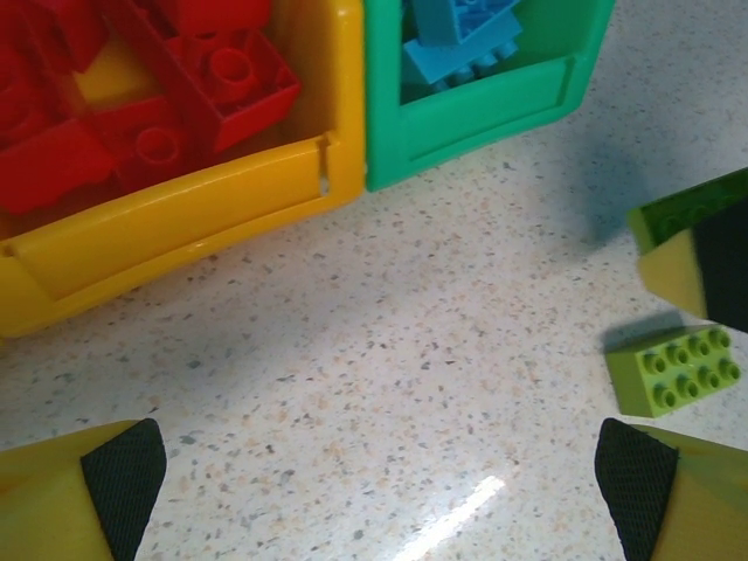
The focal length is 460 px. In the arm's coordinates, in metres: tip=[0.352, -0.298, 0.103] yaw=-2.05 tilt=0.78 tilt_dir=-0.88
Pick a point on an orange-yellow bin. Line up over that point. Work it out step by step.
Orange-yellow bin: at (71, 263)
Going straight down, the gripper lands at: (297, 417)
Offset right in the image ~ -0.073 m
Offset up in the image ~ 0.044 m
Image right, in the arm's axes = (cos(yaw), sin(yaw)) = (cos(-2.05), sin(-2.05)) = (-0.461, -0.887)
Image up, in the arm's axes = (-sin(yaw), cos(yaw)) = (0.887, -0.461)
Move = offset right * image right + offset up * image up = -0.073 * (-0.461, -0.887) + 0.044 * (0.887, -0.461) = (0.073, 0.044) m
Goal = tip + move = (0.352, -0.298) + (0.073, 0.044) = (0.425, -0.254) m
Length of the move = sqrt(0.073**2 + 0.044**2) = 0.085 m
Lined up before moving (within 0.02 m)? 0.085 >= 0.02, so no
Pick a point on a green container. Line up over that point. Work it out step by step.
Green container: at (539, 87)
Going straight down, the gripper lands at: (297, 417)
Offset right in the image ~ 0.090 m
Offset up in the image ~ 0.138 m
Image right, in the arm's axes = (cos(yaw), sin(yaw)) = (cos(-2.05), sin(-2.05)) = (-0.461, -0.887)
Image up, in the arm's axes = (-sin(yaw), cos(yaw)) = (0.887, -0.461)
Move = offset right * image right + offset up * image up = 0.090 * (-0.461, -0.887) + 0.138 * (0.887, -0.461) = (0.081, -0.143) m
Goal = tip + move = (0.352, -0.298) + (0.081, -0.143) = (0.433, -0.441) m
Length of the move = sqrt(0.081**2 + (-0.143)**2) = 0.164 m
Lined up before moving (within 0.02 m)? 0.164 >= 0.02, so no
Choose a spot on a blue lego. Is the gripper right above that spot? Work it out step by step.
Blue lego: at (448, 22)
Going straight down, the gripper lands at: (297, 417)
Offset right in the image ~ 0.038 m
Offset up in the image ~ 0.142 m
Image right, in the arm's axes = (cos(yaw), sin(yaw)) = (cos(-2.05), sin(-2.05)) = (-0.461, -0.887)
Image up, in the arm's axes = (-sin(yaw), cos(yaw)) = (0.887, -0.461)
Move = offset right * image right + offset up * image up = 0.038 * (-0.461, -0.887) + 0.142 * (0.887, -0.461) = (0.108, -0.099) m
Goal = tip + move = (0.352, -0.298) + (0.108, -0.099) = (0.460, -0.397) m
Length of the move = sqrt(0.108**2 + (-0.099)**2) = 0.147 m
Lined up (within 0.02 m)? 0.147 >= 0.02, so no
